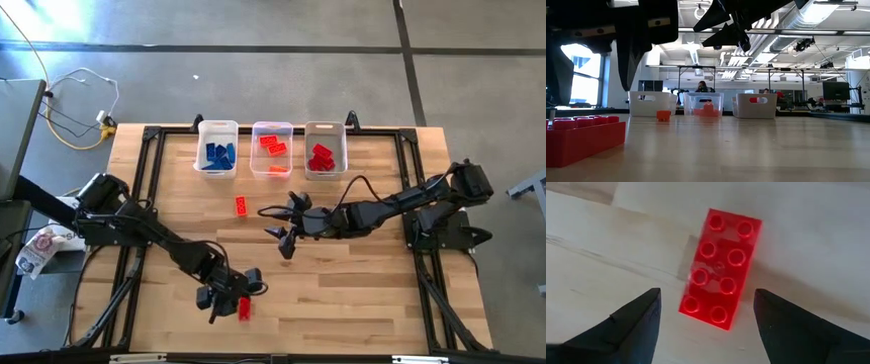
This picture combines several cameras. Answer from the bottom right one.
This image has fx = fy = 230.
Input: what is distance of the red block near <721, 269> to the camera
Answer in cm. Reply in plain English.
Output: The camera is 12.6 centimeters from the red block near <721, 269>.
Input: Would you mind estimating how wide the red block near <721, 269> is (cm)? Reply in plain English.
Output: 3.1 centimeters wide.
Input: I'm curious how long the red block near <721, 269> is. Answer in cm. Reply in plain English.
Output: Looks like 6.2 centimeters.
